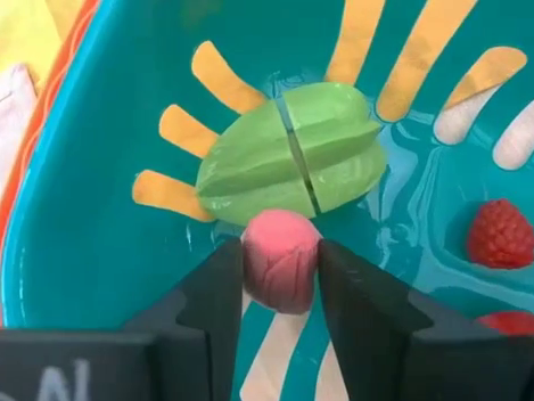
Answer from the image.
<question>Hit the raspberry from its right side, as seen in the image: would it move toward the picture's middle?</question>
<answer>yes</answer>
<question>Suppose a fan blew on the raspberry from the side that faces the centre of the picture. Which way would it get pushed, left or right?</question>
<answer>right</answer>
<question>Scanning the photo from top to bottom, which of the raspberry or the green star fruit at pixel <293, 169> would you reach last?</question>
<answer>the raspberry</answer>
